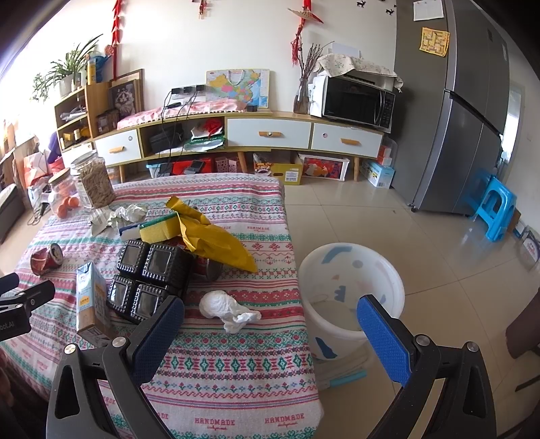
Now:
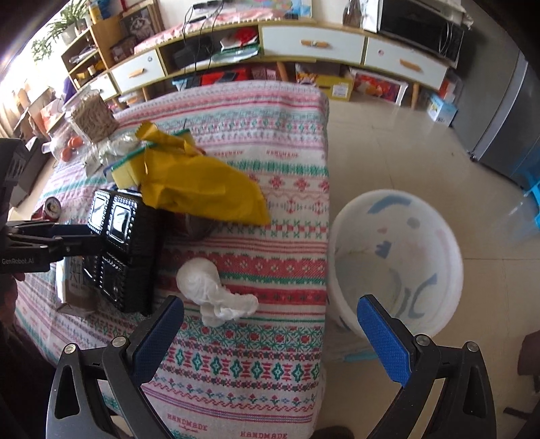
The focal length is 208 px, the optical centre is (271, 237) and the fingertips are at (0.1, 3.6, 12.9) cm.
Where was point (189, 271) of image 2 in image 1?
[213, 295]
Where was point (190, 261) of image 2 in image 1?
[210, 292]
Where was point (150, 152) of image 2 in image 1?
[180, 218]
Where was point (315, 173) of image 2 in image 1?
[282, 239]
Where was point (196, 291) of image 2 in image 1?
[220, 306]
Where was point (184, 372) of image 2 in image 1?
[209, 376]
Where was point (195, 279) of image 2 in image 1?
[219, 297]
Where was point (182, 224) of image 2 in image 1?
[203, 268]
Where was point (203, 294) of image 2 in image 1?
[226, 307]
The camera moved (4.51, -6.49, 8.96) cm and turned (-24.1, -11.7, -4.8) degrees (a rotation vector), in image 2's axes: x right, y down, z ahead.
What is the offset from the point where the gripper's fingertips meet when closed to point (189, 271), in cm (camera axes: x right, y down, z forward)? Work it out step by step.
In image 1: (213, 295)
Lens distortion: small
Corrected for the turn = (213, 295) rotated by (24.1, 11.7, 4.8) degrees = (257, 202)
Disparity in y = 202 - 271 = -69 px
Pixels from centre = 202 - 237 = -35 px
Depth = (focal length * move down - pixels from centre * move ahead) / disparity = (208 * (-6.49) - (-35) * 8.96) / (-69) = (-1349.92 - (-313.6)) / (-69) = -1036.32 / (-69) = 15.0 cm
Right of the camera ≈ -6.3 cm
Down from the camera ≈ 2.6 cm
Offset = (right, down, depth) - fingertips = (-6.3, 2.6, 15.0) - (0.1, 3.6, 12.9) = (-6.4, -1.0, 2.1) cm
Between the fingers? no
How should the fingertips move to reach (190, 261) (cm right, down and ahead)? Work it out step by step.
In image 1: (210, 292)
Lens distortion: small
Corrected for the turn = (210, 292) rotated by (24.1, 11.7, 4.8) degrees = (255, 199)
Disparity in x = 255 - 190 = 65 px
Pixels from centre = 255 - 271 = -16 px
Depth = (focal length * move right - pixels from centre * move ahead) / disparity = (208 * 4.51 - (-16) * 8.96) / 65 = (938.08 - (-143.36)) / 65 = 1081.44 / 65 = 16.6 cm
Right of the camera ≈ -6.8 cm
Down from the camera ≈ 2.0 cm
Offset = (right, down, depth) - fingertips = (-6.8, 2.0, 16.6) - (0.1, 3.6, 12.9) = (-6.9, -1.6, 3.7) cm
Between the fingers? no
